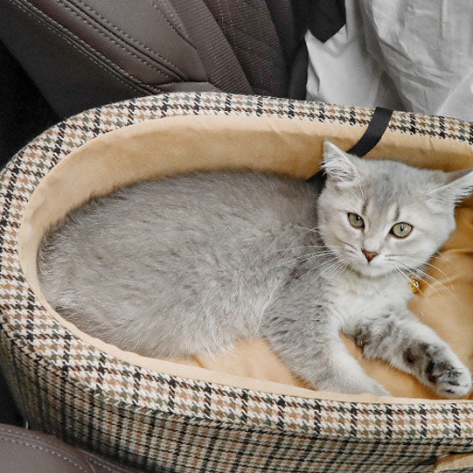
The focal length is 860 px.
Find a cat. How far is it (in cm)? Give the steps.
Pixel: (265, 267)
Edges: (41, 263), (422, 270)
Size in the image = sqrt((422 - 41)^2 + (270 - 263)^2) = 381 px
Real size: about 28.5 cm
Distance = focal length * real size / size in the image = 860 * 28.5 / 381 = 64.3 cm
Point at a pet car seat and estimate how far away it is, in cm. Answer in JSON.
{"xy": [250, 381], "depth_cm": 55.7}
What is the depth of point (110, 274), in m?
0.608
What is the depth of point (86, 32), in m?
0.538
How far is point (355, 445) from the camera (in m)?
0.549
